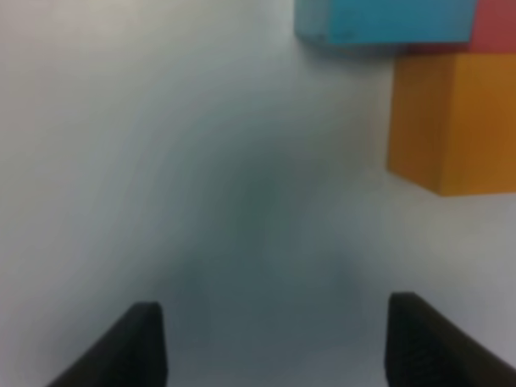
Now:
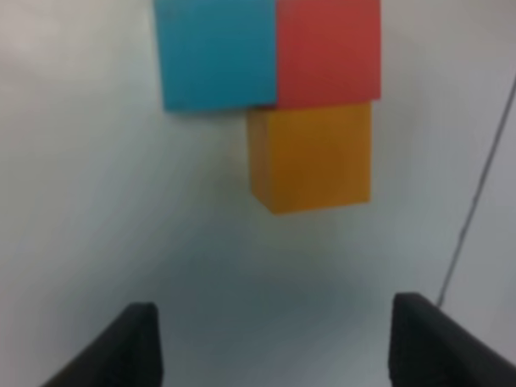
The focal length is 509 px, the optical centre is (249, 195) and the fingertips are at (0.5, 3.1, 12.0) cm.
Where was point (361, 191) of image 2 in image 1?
out of view
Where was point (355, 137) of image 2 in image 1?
out of view
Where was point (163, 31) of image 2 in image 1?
out of view
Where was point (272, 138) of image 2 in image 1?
[457, 86]
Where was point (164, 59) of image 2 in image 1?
out of view
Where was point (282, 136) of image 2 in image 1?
[470, 86]
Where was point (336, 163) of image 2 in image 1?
out of view
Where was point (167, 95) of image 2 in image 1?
[325, 21]
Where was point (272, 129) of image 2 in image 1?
[459, 75]
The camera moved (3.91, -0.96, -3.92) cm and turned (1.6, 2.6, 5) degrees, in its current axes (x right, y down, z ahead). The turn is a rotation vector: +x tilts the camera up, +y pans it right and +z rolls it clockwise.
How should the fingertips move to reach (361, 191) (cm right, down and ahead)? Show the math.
Same point in image 1: out of view, so can't triangulate
Depth ≈ 19.3 cm
Right of the camera = (x − centre x) × depth / focal length = (361 − 249) × 19.3 / 509 = 4.2 cm
Down from the camera = (y − centre y) × depth / focal length = (191 − 195) × 19.3 / 509 = -0.2 cm
From the fingertips = (right, down, depth) − fingertips = (4.2, -0.2, 19.3) − (0.5, 3.1, 12.0) = (3.7, -3.3, 7.3) cm
Between the fingers? no
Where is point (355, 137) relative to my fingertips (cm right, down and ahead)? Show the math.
Same point in image 1: out of view, so can't triangulate
Depth ≈ 18.8 cm
Right of the camera = (x − centre x) × depth / focal length = (355 − 249) × 18.8 / 509 = 3.9 cm
Down from the camera = (y − centre y) × depth / focal length = (137 − 195) × 18.8 / 509 = -2.1 cm
From the fingertips = (right, down, depth) − fingertips = (3.9, -2.1, 18.8) − (0.5, 3.1, 12.0) = (3.4, -5.2, 6.8) cm
Between the fingers? no
